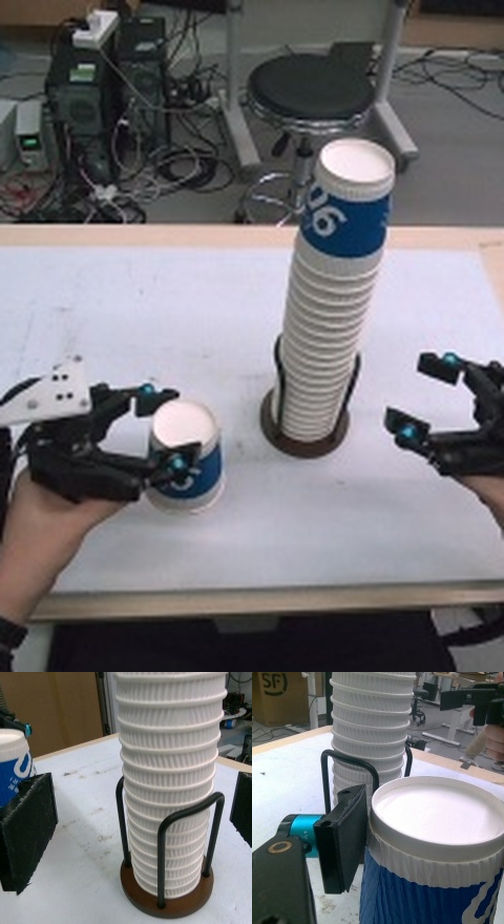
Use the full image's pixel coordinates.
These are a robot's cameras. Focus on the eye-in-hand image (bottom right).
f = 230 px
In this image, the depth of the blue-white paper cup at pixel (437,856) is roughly 7.2 cm.
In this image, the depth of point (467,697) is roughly 29.1 cm.
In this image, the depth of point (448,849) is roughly 7.1 cm.
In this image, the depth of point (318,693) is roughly 221.5 cm.
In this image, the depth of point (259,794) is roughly 39.0 cm.
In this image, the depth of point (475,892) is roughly 7.6 cm.
